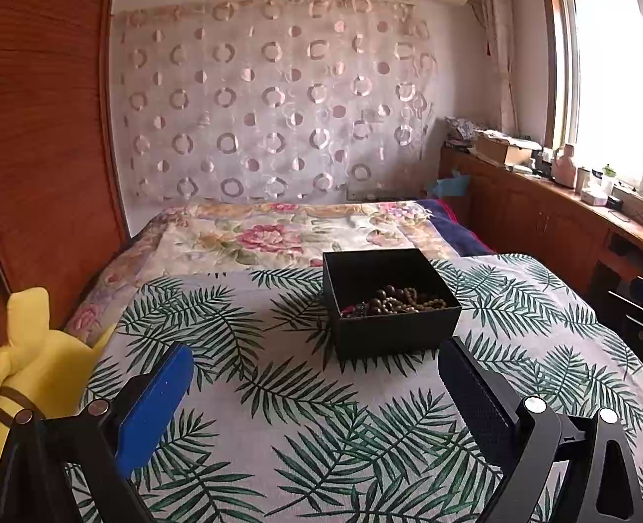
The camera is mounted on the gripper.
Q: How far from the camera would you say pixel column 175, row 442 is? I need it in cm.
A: 20.1
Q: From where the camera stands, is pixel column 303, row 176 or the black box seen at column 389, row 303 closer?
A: black box seen at column 389, row 303
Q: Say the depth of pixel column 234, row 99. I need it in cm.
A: 177.2
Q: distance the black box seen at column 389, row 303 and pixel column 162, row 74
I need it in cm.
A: 213.8
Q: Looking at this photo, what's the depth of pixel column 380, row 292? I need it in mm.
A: 331
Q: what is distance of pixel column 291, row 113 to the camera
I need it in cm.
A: 188.9
